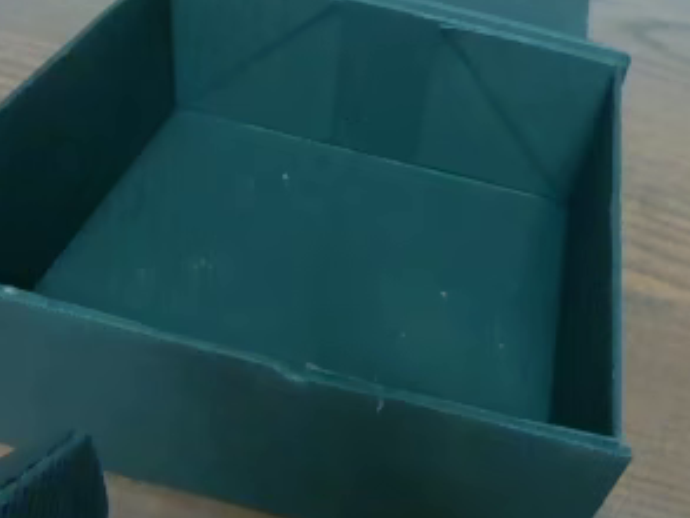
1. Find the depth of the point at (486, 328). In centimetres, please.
29.8
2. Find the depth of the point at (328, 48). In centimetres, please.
32.8
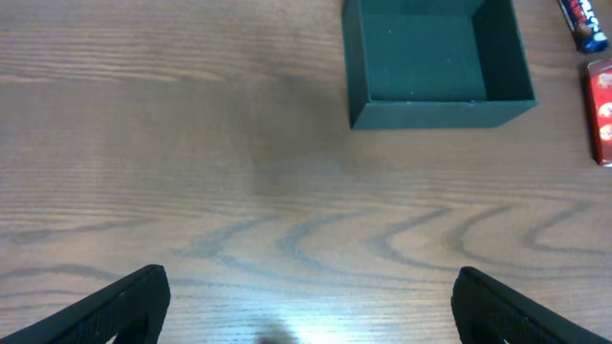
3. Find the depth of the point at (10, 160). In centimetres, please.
36.9
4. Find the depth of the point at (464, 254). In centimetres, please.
37.8
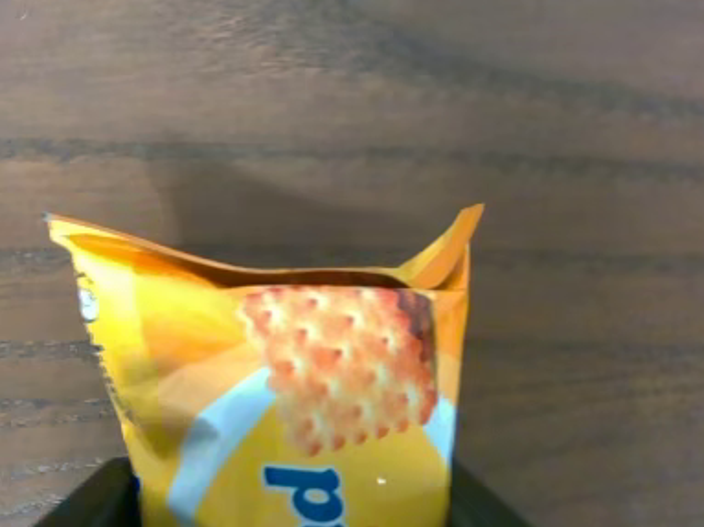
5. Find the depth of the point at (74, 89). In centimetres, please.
11.5
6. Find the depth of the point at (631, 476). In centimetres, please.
10.4
